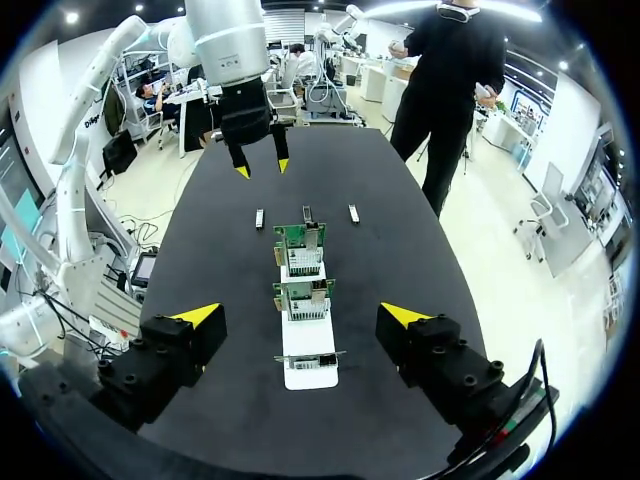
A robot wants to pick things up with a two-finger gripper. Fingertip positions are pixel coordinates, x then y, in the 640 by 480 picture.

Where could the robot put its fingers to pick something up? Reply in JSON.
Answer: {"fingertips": [[308, 349], [311, 375]]}

